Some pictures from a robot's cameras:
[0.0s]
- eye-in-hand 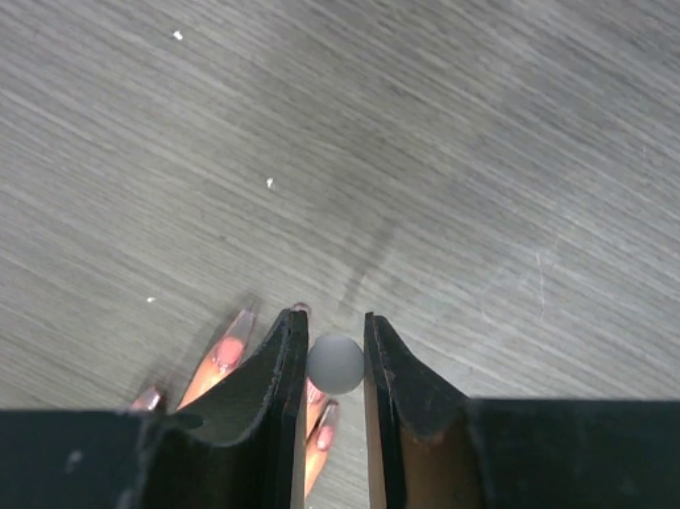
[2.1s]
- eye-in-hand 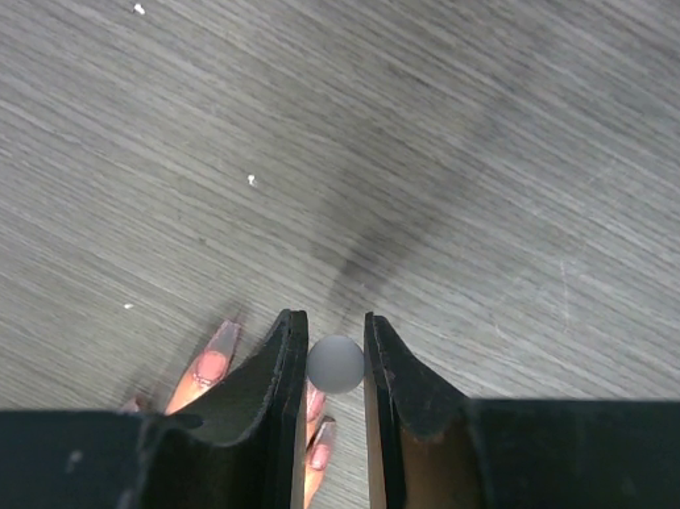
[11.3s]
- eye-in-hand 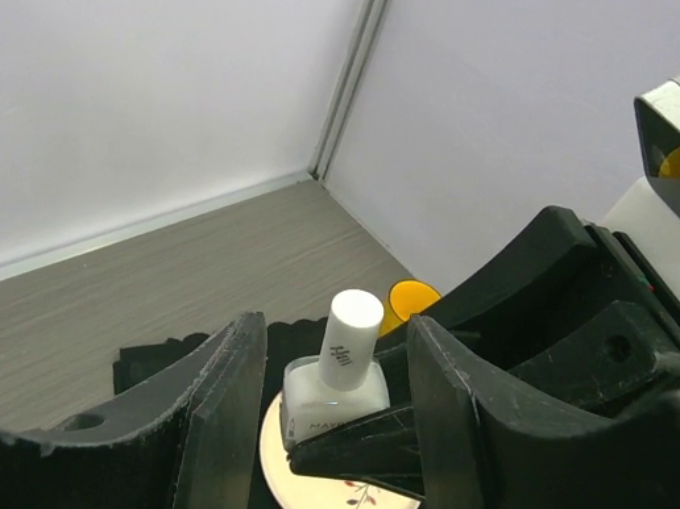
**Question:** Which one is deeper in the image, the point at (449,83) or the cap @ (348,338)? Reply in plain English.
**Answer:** Looking at the cap @ (348,338) and the point at (449,83), the one further back is the point at (449,83).

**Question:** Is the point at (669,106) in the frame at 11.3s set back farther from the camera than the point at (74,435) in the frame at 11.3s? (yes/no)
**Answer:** yes

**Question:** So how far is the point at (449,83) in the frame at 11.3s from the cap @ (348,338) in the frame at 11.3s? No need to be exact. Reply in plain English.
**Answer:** Straight-line distance, the point at (449,83) in the frame at 11.3s to the cap @ (348,338) in the frame at 11.3s: 69 cm.

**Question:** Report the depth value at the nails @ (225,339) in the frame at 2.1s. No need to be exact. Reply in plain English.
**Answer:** Measured from the camera, the nails @ (225,339) in the frame at 2.1s is 18 cm away.

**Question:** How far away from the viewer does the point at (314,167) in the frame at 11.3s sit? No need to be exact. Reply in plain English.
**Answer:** The point at (314,167) in the frame at 11.3s is at a depth of 101 cm.

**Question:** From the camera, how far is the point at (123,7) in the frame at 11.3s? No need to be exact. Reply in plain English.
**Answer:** The depth of the point at (123,7) in the frame at 11.3s is 56 cm.

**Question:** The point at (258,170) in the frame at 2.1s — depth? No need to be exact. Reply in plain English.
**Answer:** The distance between the lens and the point at (258,170) in the frame at 2.1s is 16 cm.

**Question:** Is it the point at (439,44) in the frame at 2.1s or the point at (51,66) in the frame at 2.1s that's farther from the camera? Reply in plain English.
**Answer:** Seen from the camera, of the point at (439,44) in the frame at 2.1s and the point at (51,66) in the frame at 2.1s the further one is the point at (51,66) in the frame at 2.1s.

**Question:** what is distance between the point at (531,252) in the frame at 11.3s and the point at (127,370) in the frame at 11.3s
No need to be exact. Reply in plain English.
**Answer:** The Euclidean distance from the point at (531,252) in the frame at 11.3s to the point at (127,370) in the frame at 11.3s measures 55 cm.

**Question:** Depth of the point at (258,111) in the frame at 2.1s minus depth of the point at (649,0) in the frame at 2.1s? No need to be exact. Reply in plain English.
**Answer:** Seen from the camera, the point at (258,111) in the frame at 2.1s lies further off than the point at (649,0) in the frame at 2.1s by about 3 cm.

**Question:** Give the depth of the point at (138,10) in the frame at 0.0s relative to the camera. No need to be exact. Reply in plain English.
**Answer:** The range from the camera to the point at (138,10) in the frame at 0.0s is 17 cm.

